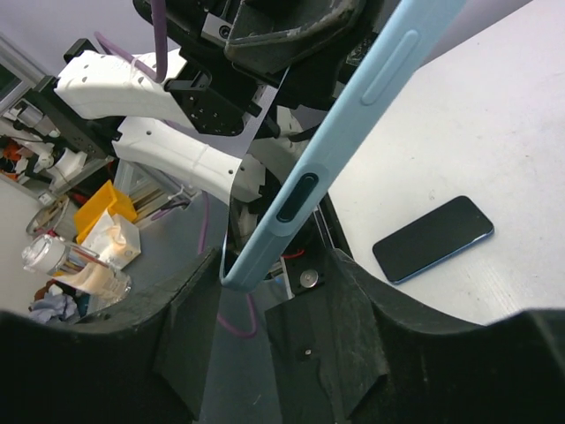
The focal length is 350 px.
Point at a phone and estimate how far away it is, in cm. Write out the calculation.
Position in the image: (457, 224)
Edge pixels: (381, 266), (480, 212)
Apparent size = sqrt((480 - 381)^2 + (266 - 212)^2) = 113 px
Actual size ≈ 14.3 cm
Distance = focal length * actual size / apparent size = 350 * 14.3 / 113 = 44.3 cm
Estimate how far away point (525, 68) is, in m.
0.534
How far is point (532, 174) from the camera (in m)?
0.438
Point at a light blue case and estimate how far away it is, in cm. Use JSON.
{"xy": [418, 22], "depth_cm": 7.4}
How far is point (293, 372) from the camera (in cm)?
46.2
